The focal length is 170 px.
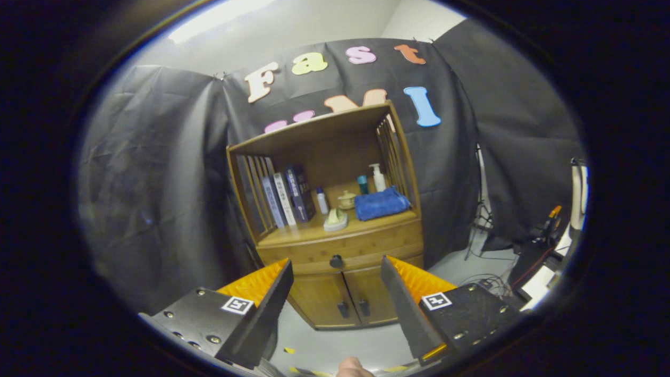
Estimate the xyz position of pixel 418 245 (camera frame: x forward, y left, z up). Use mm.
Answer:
(455, -251, -196)

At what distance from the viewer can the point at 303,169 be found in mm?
892

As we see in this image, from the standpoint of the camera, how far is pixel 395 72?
33.25 inches

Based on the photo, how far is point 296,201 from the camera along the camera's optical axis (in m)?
0.717

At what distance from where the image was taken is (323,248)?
1.576 feet

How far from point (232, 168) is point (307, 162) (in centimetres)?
44.3

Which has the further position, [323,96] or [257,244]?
[323,96]

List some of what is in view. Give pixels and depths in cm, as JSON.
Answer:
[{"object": "blue towel", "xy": [381, 203], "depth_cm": 55.7}, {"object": "small pale dish", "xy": [336, 220], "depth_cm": 59.0}, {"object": "worktop", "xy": [312, 231], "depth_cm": 59.4}, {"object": "cabinet", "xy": [333, 294], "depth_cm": 51.8}]

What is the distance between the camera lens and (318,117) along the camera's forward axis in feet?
1.566

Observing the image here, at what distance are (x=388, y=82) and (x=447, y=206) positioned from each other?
99.8 centimetres

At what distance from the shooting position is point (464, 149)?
0.939 meters

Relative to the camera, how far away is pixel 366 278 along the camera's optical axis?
48.6 centimetres

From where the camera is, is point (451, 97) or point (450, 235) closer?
point (451, 97)

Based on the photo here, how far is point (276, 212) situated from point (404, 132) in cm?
84.8

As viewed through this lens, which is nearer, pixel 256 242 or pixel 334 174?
pixel 256 242

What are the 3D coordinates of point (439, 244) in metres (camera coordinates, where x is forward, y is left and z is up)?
(1.042, -0.758, -0.458)

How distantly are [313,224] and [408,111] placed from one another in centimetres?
89.4

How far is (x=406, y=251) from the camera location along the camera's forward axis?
461 mm
